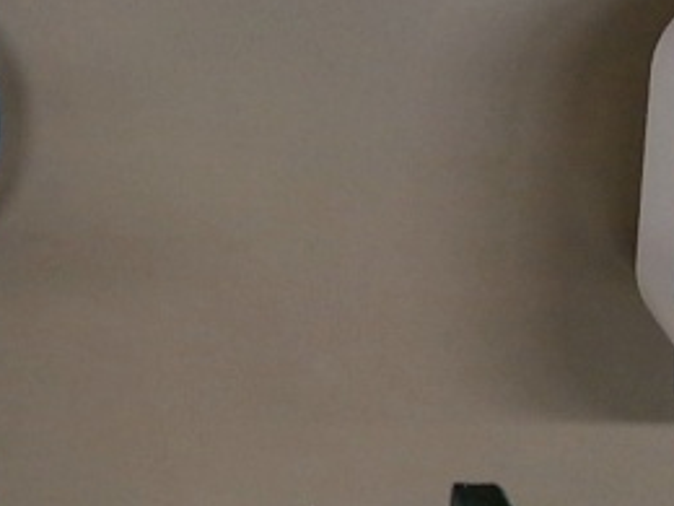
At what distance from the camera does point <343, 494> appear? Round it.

about 63 centimetres

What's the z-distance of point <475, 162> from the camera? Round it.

about 57 centimetres

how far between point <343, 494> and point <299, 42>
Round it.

about 27 centimetres

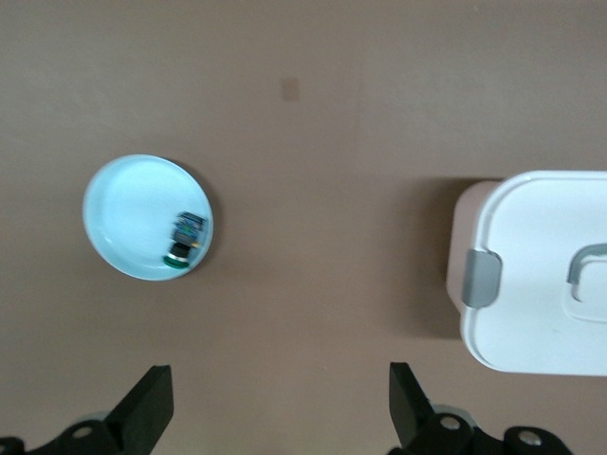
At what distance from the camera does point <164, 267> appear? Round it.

about 56 centimetres

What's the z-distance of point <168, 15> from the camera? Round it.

about 49 centimetres

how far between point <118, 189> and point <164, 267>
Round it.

about 14 centimetres

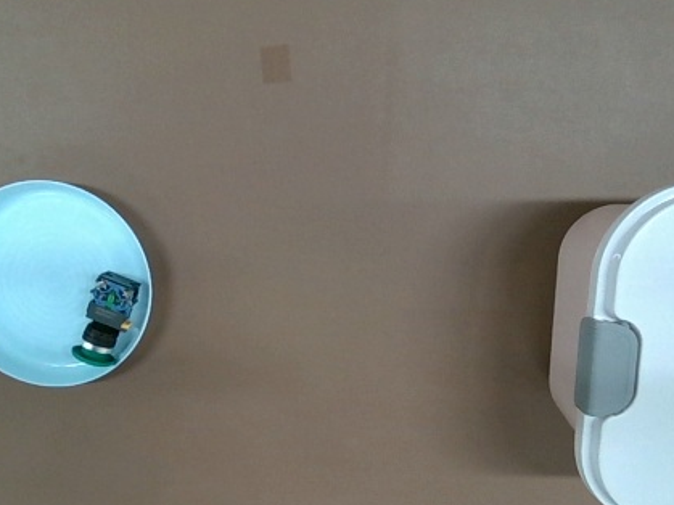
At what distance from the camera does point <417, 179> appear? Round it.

about 55 centimetres

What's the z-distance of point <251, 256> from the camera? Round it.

about 55 centimetres

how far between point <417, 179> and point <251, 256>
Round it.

about 16 centimetres

